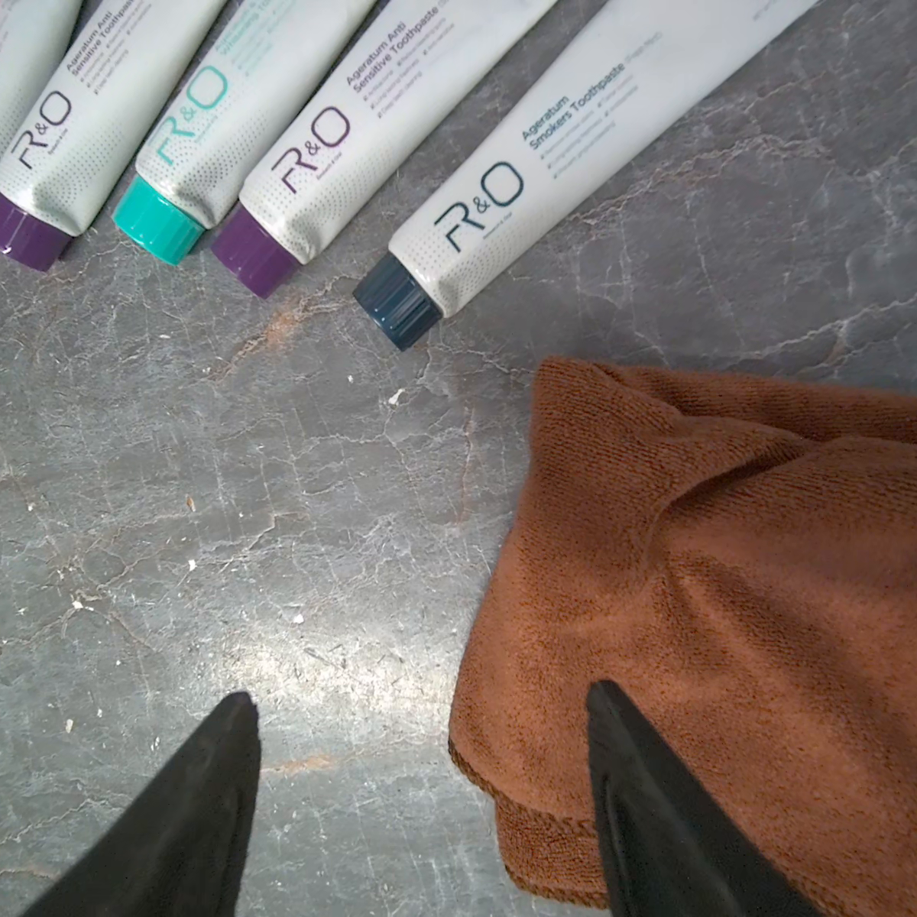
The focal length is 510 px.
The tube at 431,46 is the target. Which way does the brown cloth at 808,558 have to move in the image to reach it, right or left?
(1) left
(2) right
(1)
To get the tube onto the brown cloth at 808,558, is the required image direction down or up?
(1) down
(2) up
(1)
